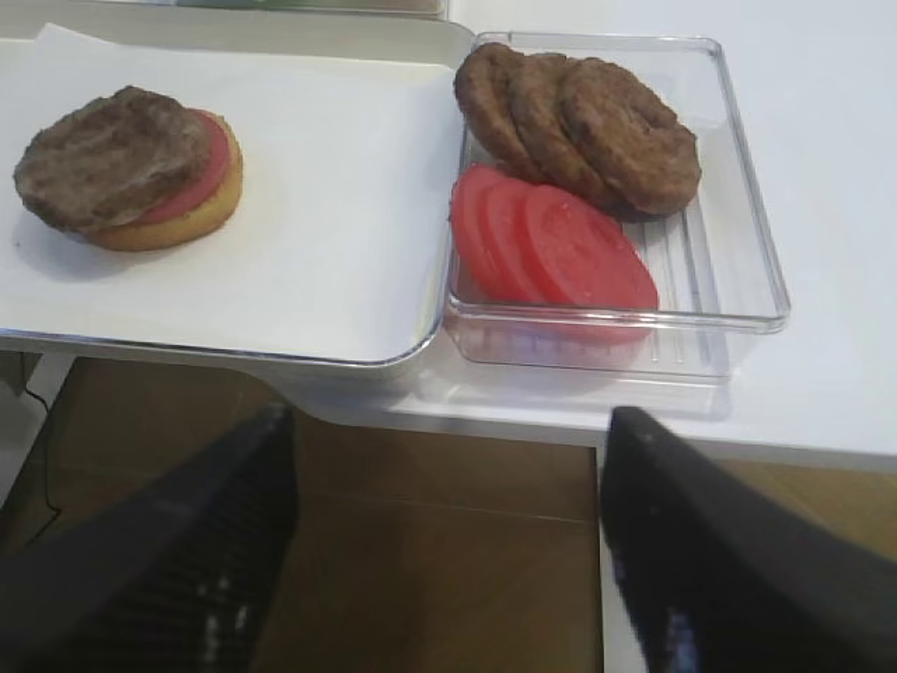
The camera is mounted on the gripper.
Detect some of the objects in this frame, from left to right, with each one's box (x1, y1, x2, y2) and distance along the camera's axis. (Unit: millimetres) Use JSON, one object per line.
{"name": "white tray", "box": [0, 3, 472, 374], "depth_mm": 348}
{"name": "brown burger patty", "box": [14, 87, 210, 231], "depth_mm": 335}
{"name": "red tomato slice", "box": [137, 109, 230, 224], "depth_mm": 336}
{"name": "clear plastic container", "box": [444, 34, 790, 383], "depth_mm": 343}
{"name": "red tomato slice", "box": [451, 164, 510, 299], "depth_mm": 291}
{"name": "brown burger patty", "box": [454, 43, 545, 182], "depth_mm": 328}
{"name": "red tomato slice", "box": [481, 178, 545, 303], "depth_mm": 285}
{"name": "brown burger patty", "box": [509, 53, 619, 208], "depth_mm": 327}
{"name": "red tomato slice", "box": [521, 185, 659, 310], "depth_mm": 302}
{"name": "brown burger patty", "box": [558, 59, 701, 215], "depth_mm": 337}

